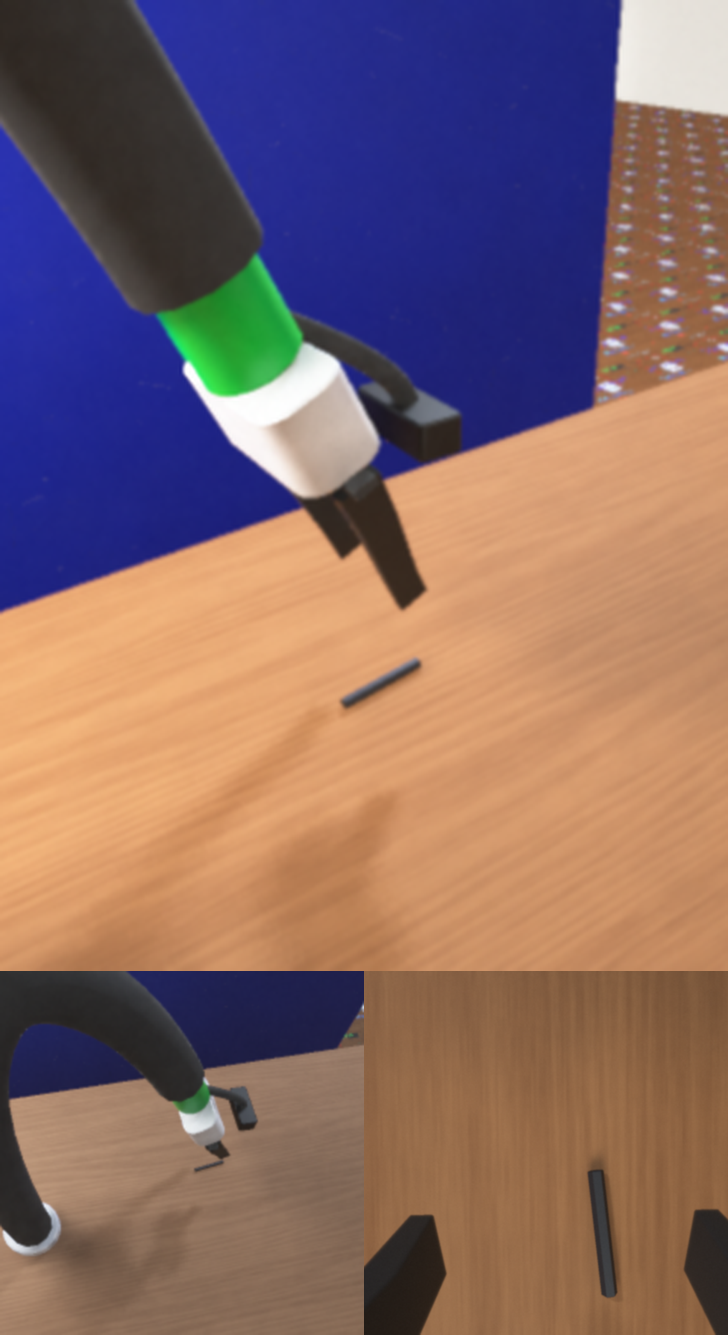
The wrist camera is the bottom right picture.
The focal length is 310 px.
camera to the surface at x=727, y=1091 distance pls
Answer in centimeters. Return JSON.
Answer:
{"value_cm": 14.1}
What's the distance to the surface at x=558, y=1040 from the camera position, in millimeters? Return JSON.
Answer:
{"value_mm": 141}
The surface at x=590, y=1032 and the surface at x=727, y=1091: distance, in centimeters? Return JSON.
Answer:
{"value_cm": 6.9}
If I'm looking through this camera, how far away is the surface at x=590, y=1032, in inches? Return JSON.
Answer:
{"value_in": 5.6}
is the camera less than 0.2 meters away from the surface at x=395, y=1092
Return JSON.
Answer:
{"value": true}
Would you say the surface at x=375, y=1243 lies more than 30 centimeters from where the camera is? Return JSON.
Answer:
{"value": false}
